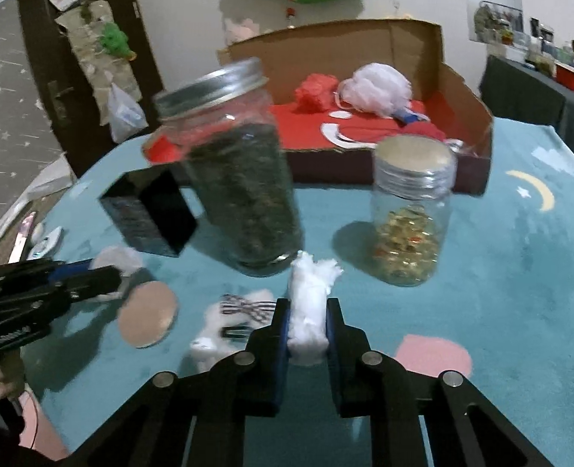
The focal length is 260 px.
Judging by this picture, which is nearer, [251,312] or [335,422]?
[335,422]

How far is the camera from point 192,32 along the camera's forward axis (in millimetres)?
1088

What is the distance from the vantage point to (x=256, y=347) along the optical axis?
85 millimetres

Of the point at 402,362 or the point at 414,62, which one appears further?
the point at 414,62

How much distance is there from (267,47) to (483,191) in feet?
1.275

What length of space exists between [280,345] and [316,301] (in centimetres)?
2.9

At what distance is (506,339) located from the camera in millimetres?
98

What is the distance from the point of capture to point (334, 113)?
351 millimetres

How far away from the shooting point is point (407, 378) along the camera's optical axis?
63 mm

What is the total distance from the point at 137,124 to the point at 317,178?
129.6 centimetres

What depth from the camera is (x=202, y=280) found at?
0.182 metres

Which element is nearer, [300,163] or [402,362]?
[402,362]

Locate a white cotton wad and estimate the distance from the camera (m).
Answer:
(309, 304), 0.106 m

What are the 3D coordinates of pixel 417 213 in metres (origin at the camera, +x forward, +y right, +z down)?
(0.109, 0.058, -0.009)

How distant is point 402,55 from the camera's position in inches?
11.95

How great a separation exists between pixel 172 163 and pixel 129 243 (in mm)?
96

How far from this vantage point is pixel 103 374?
0.137m

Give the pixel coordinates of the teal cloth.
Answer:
(542, 288)

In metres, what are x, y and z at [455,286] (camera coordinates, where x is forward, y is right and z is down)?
(0.132, 0.099, 0.031)
